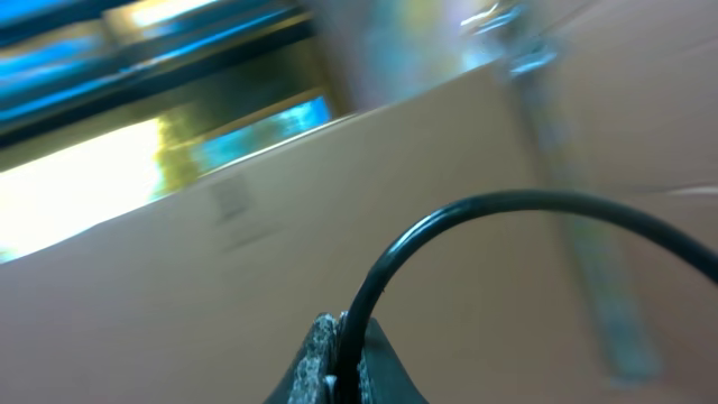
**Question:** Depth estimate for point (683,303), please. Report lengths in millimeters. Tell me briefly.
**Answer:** From the viewpoint of this photo, point (683,303) is 625 millimeters away.

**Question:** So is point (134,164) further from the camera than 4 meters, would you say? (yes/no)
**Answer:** No

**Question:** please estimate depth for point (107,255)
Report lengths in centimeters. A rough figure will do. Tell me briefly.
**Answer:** The depth of point (107,255) is 63 centimeters.

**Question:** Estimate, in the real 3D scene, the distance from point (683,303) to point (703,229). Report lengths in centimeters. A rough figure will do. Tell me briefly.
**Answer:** The segment joining point (683,303) and point (703,229) has a length of 22 centimeters.

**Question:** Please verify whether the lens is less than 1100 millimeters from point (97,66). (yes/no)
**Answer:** No

